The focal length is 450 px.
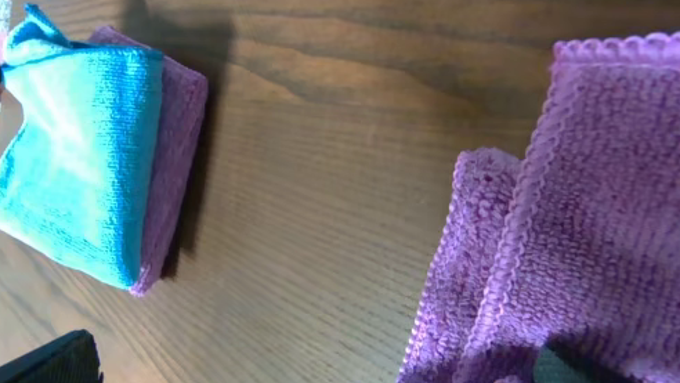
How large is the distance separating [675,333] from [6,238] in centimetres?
66.2

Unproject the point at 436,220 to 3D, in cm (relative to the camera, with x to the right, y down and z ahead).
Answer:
(3.4, 1.0, 16.0)

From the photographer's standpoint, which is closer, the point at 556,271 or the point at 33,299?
the point at 556,271

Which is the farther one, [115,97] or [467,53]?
[115,97]

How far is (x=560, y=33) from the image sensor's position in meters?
0.138

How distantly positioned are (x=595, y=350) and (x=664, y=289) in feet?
0.057

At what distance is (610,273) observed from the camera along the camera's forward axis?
0.093 meters

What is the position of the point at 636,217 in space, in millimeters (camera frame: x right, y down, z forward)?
(58, 5, 92)

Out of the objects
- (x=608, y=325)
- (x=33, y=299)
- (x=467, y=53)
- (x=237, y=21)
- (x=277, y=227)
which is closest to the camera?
(x=608, y=325)

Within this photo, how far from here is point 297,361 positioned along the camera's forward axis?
199mm

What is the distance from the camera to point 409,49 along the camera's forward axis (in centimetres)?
17.2

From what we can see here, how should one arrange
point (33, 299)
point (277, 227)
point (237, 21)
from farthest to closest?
point (33, 299) > point (237, 21) > point (277, 227)

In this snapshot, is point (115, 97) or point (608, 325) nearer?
point (608, 325)

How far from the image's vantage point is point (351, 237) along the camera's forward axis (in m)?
0.184

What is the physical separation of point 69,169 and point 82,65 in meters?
0.061

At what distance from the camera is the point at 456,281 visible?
0.353ft

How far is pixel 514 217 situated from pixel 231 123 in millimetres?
177

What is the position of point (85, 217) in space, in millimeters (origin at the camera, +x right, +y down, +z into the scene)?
(-138, 14, 234)

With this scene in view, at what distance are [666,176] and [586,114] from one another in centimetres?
1.9

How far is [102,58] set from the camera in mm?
223

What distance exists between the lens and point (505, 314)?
0.321 feet

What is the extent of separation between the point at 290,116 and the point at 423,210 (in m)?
0.083

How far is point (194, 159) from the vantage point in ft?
0.861
